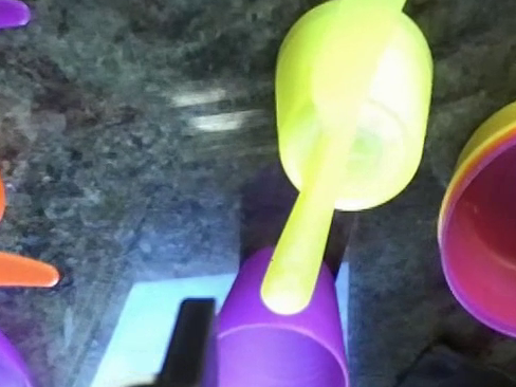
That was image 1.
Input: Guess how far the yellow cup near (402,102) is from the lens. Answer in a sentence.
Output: Judging by eye, the yellow cup near (402,102) is 12.1 inches from the camera.
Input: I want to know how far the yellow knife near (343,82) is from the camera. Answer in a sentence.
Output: The yellow knife near (343,82) is at a depth of 11.7 inches.
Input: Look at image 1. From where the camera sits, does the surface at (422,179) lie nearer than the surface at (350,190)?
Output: No.
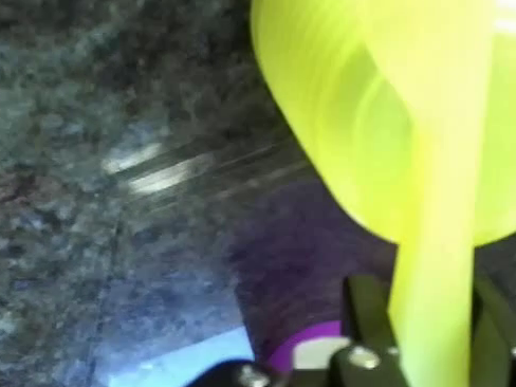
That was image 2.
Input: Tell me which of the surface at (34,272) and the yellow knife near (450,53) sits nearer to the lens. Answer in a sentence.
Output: In this photo, of the surface at (34,272) and the yellow knife near (450,53), the one closer to the camera is the yellow knife near (450,53).
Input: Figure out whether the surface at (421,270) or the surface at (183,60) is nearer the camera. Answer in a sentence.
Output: The nearer to the camera, of the surface at (183,60) and the surface at (421,270), is the surface at (421,270).
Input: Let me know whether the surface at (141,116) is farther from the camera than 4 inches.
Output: Yes.
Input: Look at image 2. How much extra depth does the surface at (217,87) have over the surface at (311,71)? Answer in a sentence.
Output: From the camera, the surface at (217,87) is more distant than the surface at (311,71) by 2.4 inches.
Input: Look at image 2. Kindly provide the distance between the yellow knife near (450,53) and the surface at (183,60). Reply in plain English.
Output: Straight-line distance, the yellow knife near (450,53) to the surface at (183,60): 4.1 inches.
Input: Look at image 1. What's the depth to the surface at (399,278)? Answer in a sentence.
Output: The surface at (399,278) has a depth from the camera of 17.3 inches.
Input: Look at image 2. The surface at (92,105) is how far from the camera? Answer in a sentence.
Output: The estimated depth of the surface at (92,105) from the camera is 9.1 inches.
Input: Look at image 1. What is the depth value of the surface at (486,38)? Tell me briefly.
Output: The camera depth at the surface at (486,38) is 14.4 inches.
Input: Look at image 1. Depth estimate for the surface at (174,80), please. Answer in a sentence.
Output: Measured from the camera, the surface at (174,80) is 15.6 inches away.
